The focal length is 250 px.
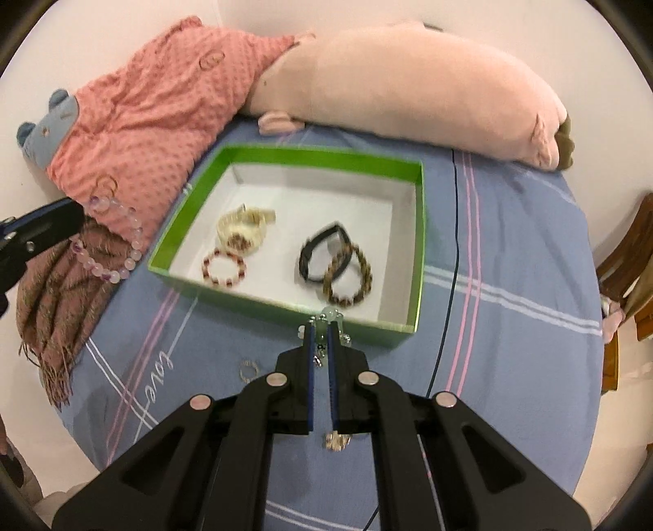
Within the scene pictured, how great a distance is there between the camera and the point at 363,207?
33.3 centimetres

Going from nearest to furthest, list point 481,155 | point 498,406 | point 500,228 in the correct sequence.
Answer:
point 498,406 < point 500,228 < point 481,155

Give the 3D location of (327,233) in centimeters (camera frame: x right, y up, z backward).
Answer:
(0.6, 3.9, -29.6)

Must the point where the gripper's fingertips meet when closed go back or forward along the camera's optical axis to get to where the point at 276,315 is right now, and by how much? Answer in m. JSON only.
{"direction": "forward", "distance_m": 0.106}

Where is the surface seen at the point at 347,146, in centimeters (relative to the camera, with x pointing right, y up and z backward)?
(4.4, 21.2, -40.4)

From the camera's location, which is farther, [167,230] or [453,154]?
[453,154]

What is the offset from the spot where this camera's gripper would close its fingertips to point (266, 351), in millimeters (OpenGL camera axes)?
(-61, -53, -126)

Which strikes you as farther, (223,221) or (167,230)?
(223,221)

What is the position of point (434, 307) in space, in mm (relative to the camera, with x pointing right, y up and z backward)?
(126, -46, -263)

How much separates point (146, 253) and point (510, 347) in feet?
1.704

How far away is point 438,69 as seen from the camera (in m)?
0.276

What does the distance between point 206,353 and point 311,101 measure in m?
0.432

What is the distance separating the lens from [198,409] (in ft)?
0.193

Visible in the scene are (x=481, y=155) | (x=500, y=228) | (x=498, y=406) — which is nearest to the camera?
(x=498, y=406)

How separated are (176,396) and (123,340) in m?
0.125

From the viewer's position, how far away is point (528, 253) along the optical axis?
28.3cm

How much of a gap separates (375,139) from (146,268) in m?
0.441

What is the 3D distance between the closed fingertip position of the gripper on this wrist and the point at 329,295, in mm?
138

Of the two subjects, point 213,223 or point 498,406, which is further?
point 213,223

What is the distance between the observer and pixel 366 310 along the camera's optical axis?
0.873ft

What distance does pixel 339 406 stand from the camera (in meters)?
0.069

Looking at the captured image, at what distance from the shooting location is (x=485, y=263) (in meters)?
0.283

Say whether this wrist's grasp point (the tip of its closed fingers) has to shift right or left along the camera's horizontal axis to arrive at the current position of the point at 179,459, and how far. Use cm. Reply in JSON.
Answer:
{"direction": "left", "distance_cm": 3.6}

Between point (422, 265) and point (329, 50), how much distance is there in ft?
1.399

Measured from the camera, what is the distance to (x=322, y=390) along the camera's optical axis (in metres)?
0.232

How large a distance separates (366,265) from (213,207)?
228 millimetres

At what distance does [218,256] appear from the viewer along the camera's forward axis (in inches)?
12.30
